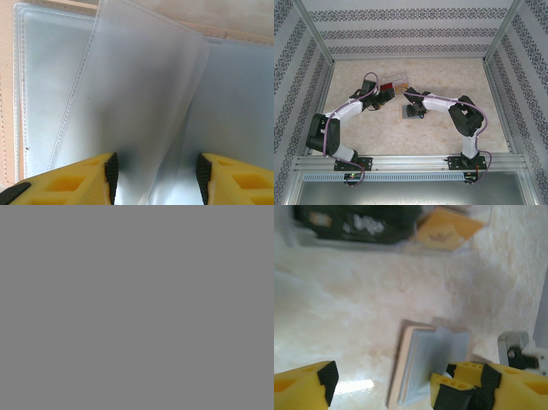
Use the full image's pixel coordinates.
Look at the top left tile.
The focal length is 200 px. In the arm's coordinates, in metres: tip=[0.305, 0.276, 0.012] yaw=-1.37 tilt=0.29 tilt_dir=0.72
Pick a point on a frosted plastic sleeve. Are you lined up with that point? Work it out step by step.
Frosted plastic sleeve: pixel (139, 91)
Spot straight below the gripper: (159, 162)
Offset right in the picture ~ -0.009 m
Offset up in the picture ~ 0.036 m
Picture right, in the arm's axes = (cos(yaw), sin(yaw)) = (cos(-1.37), sin(-1.37)) = (0.199, -0.980)
Picture up, in the arm's axes = (-sin(yaw), cos(yaw)) = (0.980, 0.199)
Move = offset right * picture right + offset up * picture up = -0.009 * (0.199, -0.980) + 0.036 * (0.980, 0.199) = (0.033, 0.016) m
Target = tip + move = (0.305, 0.276) + (0.033, 0.016) = (0.338, 0.292) m
Length of the move = sqrt(0.033**2 + 0.016**2) = 0.037 m
Lined up (within 0.02 m)? 0.037 >= 0.02, so no
